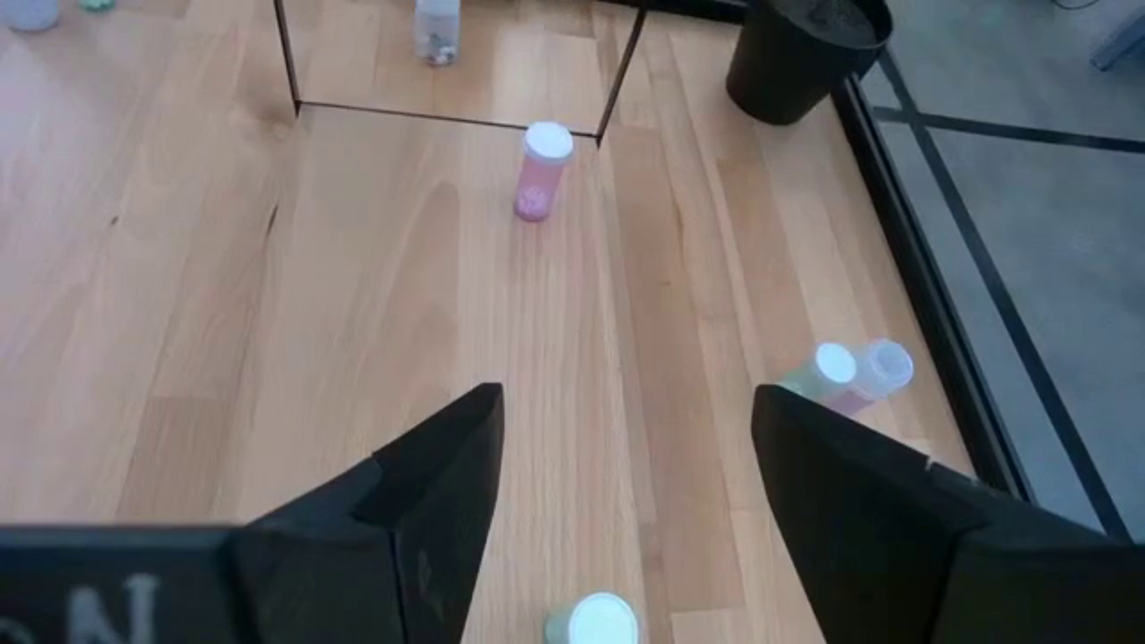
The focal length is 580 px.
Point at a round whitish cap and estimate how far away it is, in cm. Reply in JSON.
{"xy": [546, 135], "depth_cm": 31.8}
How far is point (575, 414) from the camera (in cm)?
30.9
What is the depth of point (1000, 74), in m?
2.447
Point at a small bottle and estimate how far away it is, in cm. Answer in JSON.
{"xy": [884, 374], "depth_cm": 35.5}
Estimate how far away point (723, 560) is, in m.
0.335
